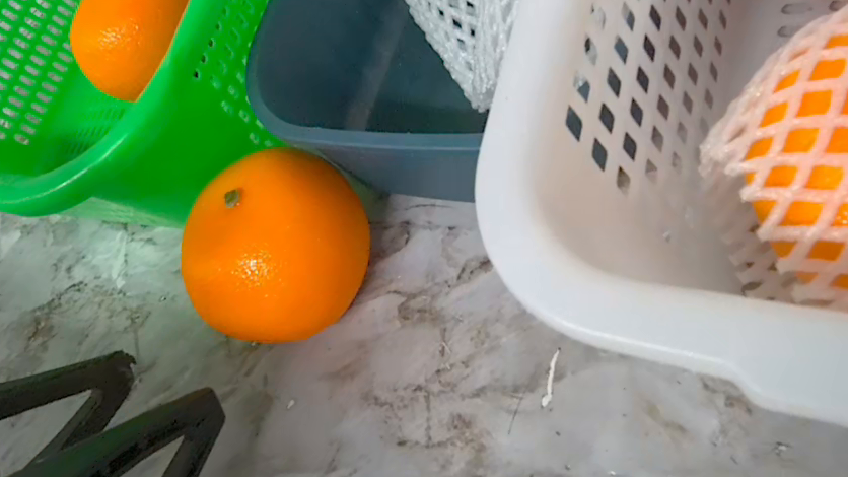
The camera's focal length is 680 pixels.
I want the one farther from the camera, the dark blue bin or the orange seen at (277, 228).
dark blue bin
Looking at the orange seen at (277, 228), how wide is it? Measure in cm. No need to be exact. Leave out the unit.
7
